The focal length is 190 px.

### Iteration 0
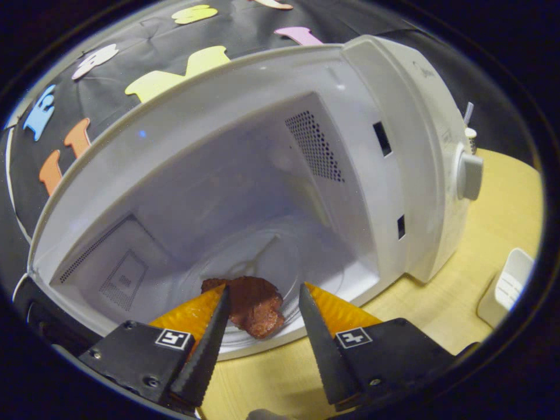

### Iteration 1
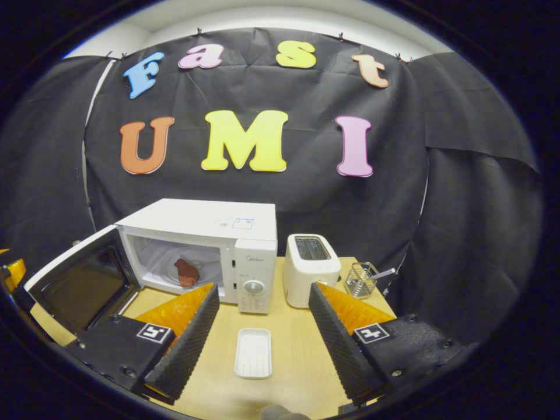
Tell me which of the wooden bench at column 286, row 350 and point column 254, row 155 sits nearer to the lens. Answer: Of the two, the wooden bench at column 286, row 350 and point column 254, row 155, the one nearest the camera is the wooden bench at column 286, row 350.
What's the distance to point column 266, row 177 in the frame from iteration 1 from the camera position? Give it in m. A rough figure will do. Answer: The z-distance from the camera to point column 266, row 177 in the frame from iteration 1 is 0.78 metres.
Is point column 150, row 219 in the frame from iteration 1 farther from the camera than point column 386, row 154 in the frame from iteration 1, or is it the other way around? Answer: As for point column 150, row 219 in the frame from iteration 1 and point column 386, row 154 in the frame from iteration 1, the farther away is point column 386, row 154 in the frame from iteration 1.
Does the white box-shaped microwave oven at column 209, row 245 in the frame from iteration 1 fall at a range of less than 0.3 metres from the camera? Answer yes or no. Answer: no
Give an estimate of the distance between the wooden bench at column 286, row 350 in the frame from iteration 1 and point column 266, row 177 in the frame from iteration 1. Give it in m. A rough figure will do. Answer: The segment joining the wooden bench at column 286, row 350 in the frame from iteration 1 and point column 266, row 177 in the frame from iteration 1 has a length of 0.70 metres.
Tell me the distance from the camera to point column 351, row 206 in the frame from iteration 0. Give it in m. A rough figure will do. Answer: The distance from the camera to point column 351, row 206 in the frame from iteration 0 comes out to 0.14 metres.
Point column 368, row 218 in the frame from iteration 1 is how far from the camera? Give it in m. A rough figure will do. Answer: The distance between the lens and point column 368, row 218 in the frame from iteration 1 is 0.83 metres.
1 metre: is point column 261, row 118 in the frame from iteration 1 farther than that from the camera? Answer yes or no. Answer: no
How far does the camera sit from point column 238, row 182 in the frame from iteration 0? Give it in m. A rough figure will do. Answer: The camera sees point column 238, row 182 in the frame from iteration 0 at a depth of 0.37 metres.
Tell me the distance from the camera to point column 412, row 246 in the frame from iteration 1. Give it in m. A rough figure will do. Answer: From the lens, point column 412, row 246 in the frame from iteration 1 is about 0.87 metres away.
